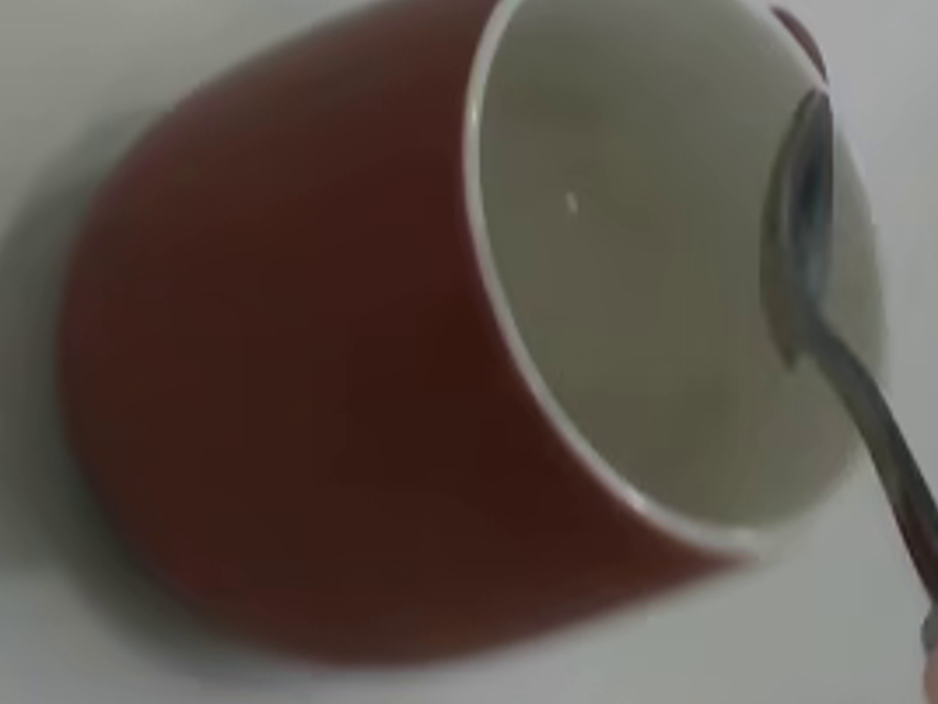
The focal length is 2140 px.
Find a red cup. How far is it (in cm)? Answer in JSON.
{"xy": [425, 376], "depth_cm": 25.5}
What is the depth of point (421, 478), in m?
0.263
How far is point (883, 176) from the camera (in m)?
0.474
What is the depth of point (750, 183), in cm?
30.5
